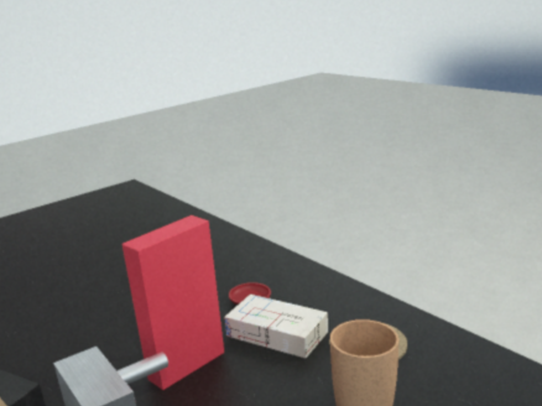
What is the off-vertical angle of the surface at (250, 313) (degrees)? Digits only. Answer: 90
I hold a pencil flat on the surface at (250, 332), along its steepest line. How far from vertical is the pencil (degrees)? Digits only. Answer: 0
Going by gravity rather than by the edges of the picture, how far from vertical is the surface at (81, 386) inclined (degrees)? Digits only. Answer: 90
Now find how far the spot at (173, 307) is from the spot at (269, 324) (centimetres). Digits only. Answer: 15
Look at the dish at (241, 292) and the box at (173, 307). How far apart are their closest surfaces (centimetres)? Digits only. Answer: 10
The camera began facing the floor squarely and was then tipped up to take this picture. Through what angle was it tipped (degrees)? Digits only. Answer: 69
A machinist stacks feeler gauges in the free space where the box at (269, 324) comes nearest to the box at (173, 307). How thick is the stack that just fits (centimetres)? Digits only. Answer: 3
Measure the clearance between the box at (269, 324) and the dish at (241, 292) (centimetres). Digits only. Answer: 1
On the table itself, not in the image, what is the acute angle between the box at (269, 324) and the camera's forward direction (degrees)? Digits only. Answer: 59
